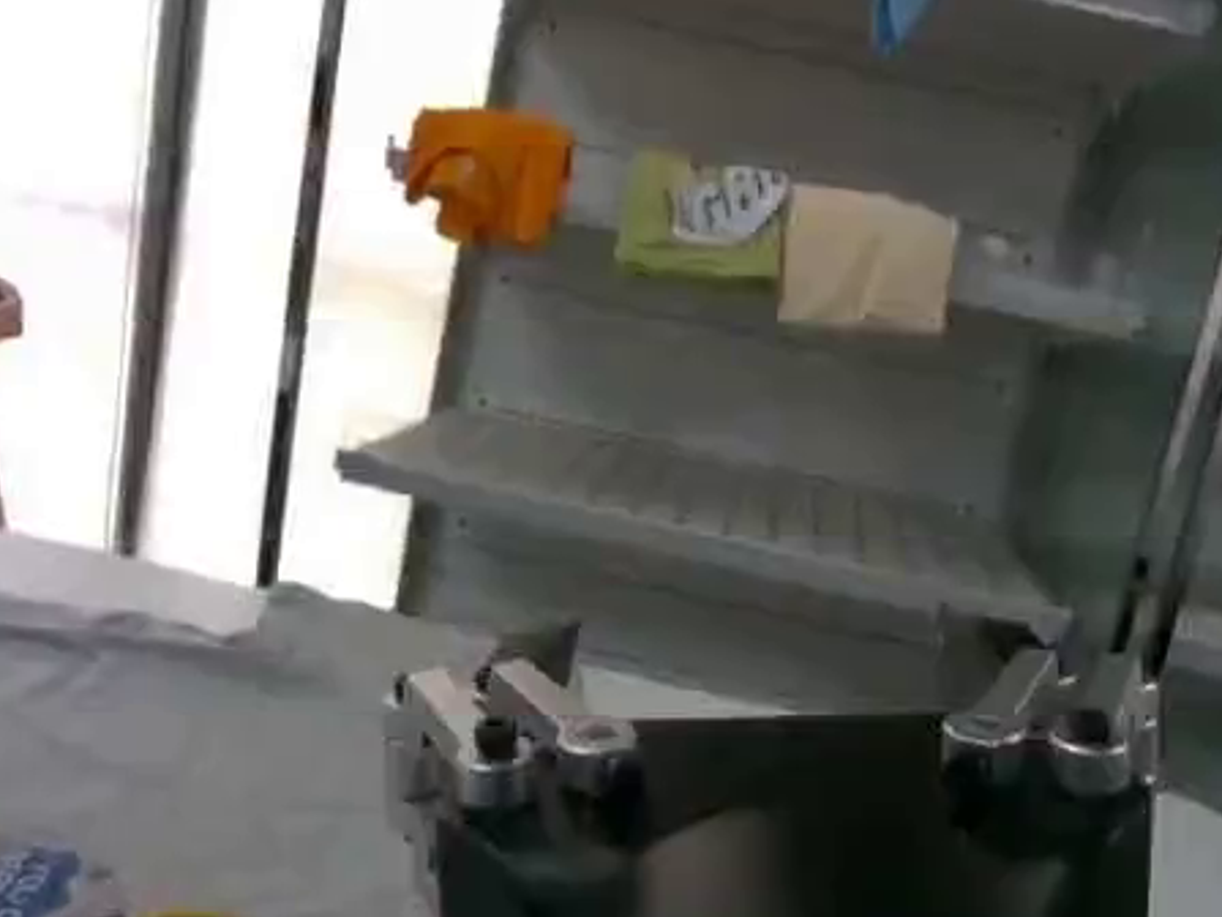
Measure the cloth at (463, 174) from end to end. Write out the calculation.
Actual size ~ 17.8 cm
Edges: (409, 168), (563, 187)
Size in pixels = sqrt((563 - 409)**2 + (187 - 168)**2) = 155 px
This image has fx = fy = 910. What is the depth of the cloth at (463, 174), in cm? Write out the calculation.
Depth = focal length * actual size / size in pixels = 910 * 17.8 / 155 = 104.5 cm
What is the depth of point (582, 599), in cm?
146.2
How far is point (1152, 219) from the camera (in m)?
1.084
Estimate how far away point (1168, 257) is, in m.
1.020
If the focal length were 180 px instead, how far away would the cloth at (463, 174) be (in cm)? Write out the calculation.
Depth = focal length * actual size / size in pixels = 180 * 17.8 / 155 = 20.7 cm
